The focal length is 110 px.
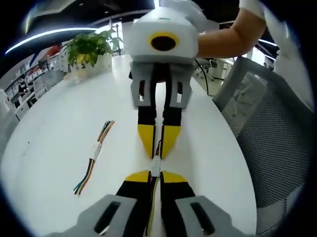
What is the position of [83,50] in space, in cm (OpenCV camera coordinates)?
(-41.2, -40.0, 36.9)

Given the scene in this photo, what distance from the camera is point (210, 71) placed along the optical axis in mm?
2759

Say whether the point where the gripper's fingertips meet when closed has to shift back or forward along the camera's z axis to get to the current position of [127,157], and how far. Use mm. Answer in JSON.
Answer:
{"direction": "forward", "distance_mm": 26}

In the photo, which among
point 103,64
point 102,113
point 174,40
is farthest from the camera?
point 103,64

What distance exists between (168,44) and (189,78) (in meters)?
0.059

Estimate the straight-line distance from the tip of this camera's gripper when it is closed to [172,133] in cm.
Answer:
4.2

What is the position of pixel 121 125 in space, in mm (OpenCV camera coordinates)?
(-71, 6, 202)

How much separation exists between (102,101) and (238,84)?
1.290ft

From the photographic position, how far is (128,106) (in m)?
0.250

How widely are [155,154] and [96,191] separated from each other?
4.15 inches

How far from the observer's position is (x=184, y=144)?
0.168 metres

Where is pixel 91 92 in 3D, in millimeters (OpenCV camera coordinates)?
(-251, -115, 335)

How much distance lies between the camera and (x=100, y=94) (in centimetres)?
30.9

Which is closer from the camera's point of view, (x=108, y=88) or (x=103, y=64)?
(x=108, y=88)

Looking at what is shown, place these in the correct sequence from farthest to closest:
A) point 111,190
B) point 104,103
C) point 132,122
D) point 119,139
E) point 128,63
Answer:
1. point 128,63
2. point 104,103
3. point 132,122
4. point 119,139
5. point 111,190

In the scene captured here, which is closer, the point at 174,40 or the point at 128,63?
the point at 174,40

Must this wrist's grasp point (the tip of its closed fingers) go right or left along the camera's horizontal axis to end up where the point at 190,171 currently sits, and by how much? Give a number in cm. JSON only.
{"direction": "right", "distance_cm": 4.9}

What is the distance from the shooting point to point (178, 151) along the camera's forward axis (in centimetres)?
15.8

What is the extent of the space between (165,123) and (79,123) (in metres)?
0.213

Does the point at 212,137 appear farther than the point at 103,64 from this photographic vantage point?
No

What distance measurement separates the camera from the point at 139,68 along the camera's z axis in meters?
0.121

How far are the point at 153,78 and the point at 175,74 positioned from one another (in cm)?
2.9

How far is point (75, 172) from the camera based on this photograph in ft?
0.384

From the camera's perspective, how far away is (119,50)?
163.0 cm

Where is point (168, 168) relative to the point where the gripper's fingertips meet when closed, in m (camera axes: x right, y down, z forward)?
(0.018, 0.015, 0.012)

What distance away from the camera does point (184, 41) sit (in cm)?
7.4

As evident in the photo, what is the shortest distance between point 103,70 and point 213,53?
601mm
